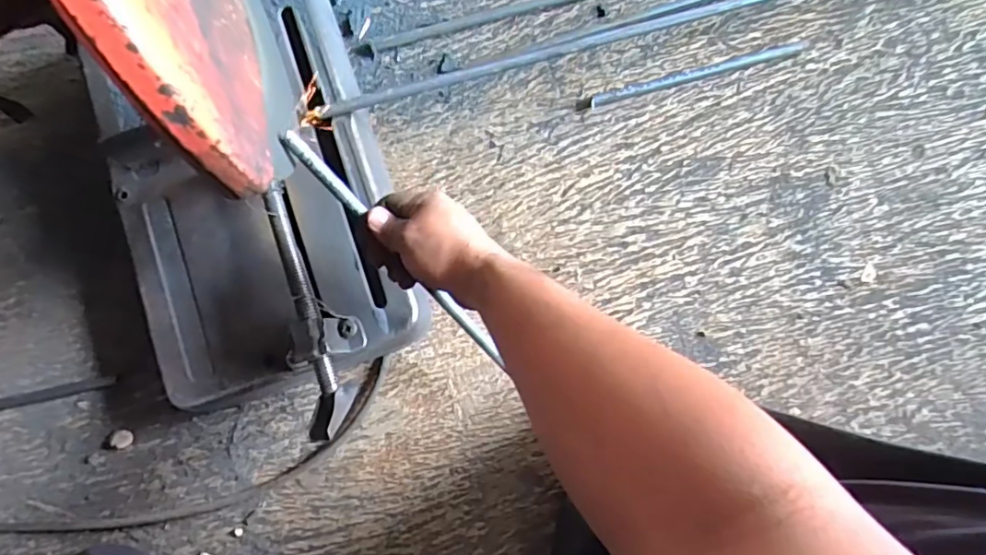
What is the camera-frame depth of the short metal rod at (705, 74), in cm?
63.4
